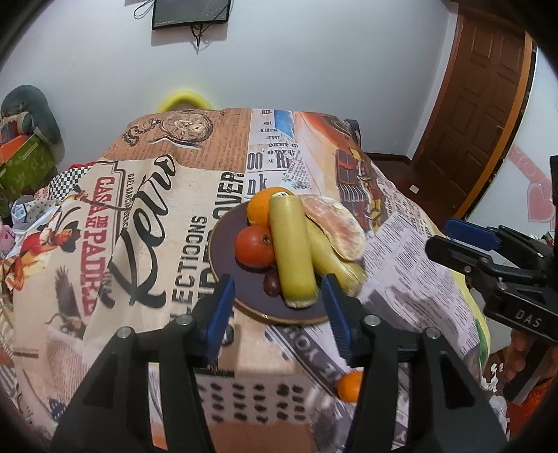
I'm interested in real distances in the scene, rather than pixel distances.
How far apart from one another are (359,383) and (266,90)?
1.376m

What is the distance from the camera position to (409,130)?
1.704 meters

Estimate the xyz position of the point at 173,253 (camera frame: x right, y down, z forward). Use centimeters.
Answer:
(-13.1, 3.6, 24.3)

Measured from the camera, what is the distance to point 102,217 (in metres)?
0.241

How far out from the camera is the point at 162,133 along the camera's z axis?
376mm

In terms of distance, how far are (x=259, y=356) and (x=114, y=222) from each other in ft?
0.880

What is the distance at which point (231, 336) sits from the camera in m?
0.189

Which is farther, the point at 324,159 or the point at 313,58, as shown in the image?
the point at 313,58

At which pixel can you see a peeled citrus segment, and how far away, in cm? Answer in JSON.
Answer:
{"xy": [334, 226], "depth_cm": 23.4}

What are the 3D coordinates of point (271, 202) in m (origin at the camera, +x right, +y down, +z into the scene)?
(-0.008, -0.023, 0.220)

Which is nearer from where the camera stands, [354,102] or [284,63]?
[284,63]

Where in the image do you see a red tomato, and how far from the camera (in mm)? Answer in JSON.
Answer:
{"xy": [255, 246], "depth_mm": 220}

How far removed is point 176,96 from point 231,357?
124.8 centimetres

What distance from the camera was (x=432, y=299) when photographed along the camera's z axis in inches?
9.59

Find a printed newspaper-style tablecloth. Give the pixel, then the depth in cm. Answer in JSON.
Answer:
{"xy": [157, 215], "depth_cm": 27.5}

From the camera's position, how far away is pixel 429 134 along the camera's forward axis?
62.38 inches

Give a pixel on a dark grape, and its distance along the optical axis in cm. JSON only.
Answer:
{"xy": [272, 282], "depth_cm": 21.8}

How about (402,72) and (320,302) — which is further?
(402,72)

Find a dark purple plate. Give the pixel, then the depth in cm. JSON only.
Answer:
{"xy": [223, 244], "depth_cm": 24.9}

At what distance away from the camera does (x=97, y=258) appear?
0.662 ft

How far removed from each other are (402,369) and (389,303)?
92mm

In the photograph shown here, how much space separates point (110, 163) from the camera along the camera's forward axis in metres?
0.316
